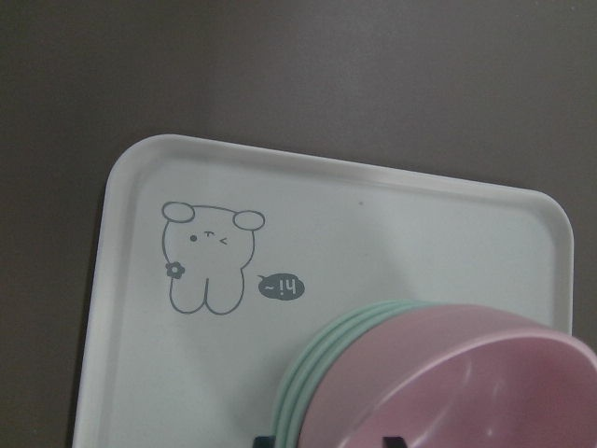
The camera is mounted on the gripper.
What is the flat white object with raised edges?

A tray with a cartoon animal drawing

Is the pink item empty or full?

The part of it in view looks empty.

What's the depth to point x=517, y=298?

around 304mm

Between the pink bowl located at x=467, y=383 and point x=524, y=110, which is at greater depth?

point x=524, y=110

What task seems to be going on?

Stacking or unstacking bowls

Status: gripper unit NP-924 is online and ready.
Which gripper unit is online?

The gripper unit online is NP-924.

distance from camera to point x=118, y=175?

around 240mm

